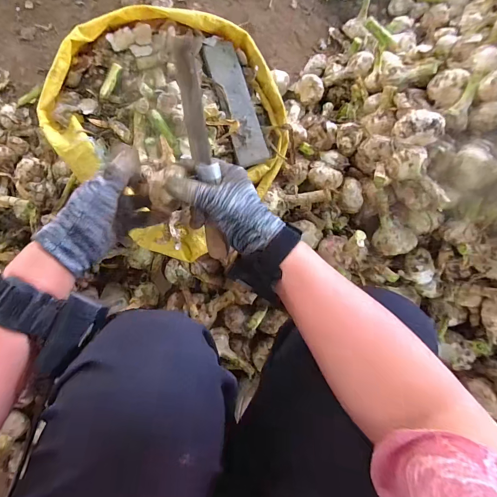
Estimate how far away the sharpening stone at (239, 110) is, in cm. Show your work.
Edge pixels: (212, 36), (255, 166)
Real span ≈ 21.1 cm
Apparent span = √((255 − 212)² + (166 − 36)²) = 137 px
Focal length ≈ 320 px
Depth = focal length × real span ÷ apparent span = 320 × 21.1 ÷ 137 = 49.3 cm
